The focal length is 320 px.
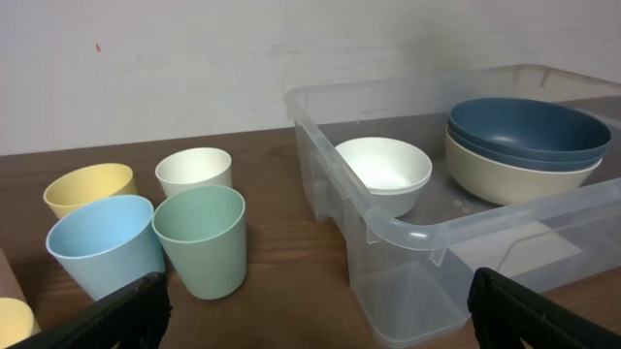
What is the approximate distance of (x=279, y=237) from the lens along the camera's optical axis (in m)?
0.359

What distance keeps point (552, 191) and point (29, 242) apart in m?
0.588

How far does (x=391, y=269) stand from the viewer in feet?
0.633

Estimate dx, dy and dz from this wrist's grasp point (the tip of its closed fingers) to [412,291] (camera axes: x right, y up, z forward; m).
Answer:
(0.065, -0.041, 0.105)

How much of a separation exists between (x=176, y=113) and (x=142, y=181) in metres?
0.160

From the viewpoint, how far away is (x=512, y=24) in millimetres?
579

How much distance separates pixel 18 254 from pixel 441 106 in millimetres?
544

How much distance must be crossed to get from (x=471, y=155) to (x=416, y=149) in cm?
6.0

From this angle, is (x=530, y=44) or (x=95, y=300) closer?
(x=95, y=300)

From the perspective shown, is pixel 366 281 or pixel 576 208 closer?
pixel 576 208

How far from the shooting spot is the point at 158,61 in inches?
20.51

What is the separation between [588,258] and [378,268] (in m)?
0.199

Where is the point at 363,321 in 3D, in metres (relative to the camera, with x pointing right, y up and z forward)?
(0.043, -0.124, 0.267)

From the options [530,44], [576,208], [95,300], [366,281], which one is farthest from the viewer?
[530,44]

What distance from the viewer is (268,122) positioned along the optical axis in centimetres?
60.8

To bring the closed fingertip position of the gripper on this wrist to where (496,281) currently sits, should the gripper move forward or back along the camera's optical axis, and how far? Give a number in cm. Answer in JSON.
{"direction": "back", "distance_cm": 1.9}

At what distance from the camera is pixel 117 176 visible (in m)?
0.335

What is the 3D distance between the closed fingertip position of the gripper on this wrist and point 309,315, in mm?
198

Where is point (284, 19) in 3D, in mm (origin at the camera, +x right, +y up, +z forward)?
(-46, 256, 517)

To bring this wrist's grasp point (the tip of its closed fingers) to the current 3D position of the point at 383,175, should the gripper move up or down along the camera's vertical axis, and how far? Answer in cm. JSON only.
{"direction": "up", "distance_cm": 3.3}

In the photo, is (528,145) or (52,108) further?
(52,108)

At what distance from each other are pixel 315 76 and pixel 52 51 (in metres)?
0.423

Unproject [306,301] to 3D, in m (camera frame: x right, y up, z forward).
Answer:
(-0.006, -0.115, 0.286)

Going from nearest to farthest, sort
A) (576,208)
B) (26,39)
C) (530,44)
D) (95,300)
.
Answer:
(576,208) → (95,300) → (26,39) → (530,44)

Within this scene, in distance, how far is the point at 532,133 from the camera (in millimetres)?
418

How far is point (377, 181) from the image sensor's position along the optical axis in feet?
1.376

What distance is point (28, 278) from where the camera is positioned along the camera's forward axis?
31.7 centimetres
